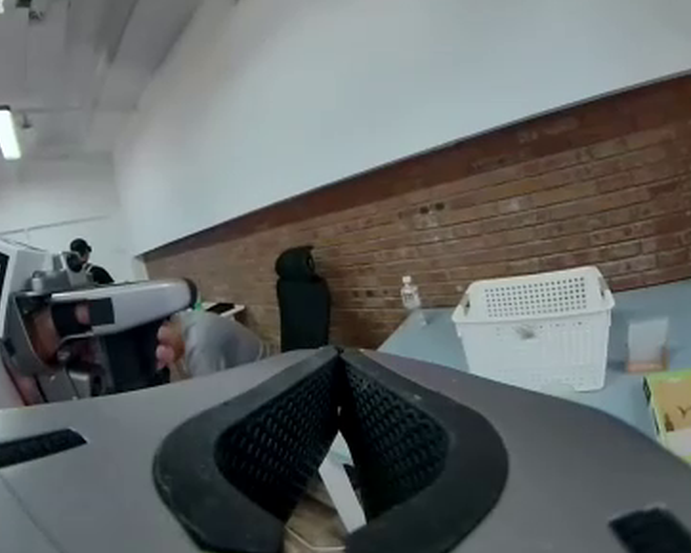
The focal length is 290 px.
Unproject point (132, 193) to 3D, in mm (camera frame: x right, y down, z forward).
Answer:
(-2583, -883, 2890)

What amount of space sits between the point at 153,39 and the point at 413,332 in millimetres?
2762

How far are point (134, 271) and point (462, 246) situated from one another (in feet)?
13.52

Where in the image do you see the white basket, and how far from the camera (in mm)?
(533, 328), 567 mm

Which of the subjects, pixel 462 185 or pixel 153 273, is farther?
pixel 153 273

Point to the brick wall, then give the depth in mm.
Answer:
[567, 195], 827 mm

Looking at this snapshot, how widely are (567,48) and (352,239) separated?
1.18 m

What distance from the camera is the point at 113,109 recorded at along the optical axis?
7.352 ft

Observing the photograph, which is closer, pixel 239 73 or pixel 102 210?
pixel 239 73

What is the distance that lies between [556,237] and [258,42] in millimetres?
1702

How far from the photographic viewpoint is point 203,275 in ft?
8.32

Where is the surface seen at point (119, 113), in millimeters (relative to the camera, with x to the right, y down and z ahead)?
(-2565, -1677, 2347)

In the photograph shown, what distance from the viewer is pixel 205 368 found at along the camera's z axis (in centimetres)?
96.9

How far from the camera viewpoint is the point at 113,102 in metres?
2.11

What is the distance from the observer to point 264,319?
2108 mm

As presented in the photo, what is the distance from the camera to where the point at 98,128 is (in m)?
2.47

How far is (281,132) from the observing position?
4.224 ft

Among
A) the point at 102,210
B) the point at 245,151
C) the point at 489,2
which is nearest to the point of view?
the point at 489,2

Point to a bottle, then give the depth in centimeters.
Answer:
(409,294), 110.0 centimeters

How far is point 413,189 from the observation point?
1155mm

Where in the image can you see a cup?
[649, 342]
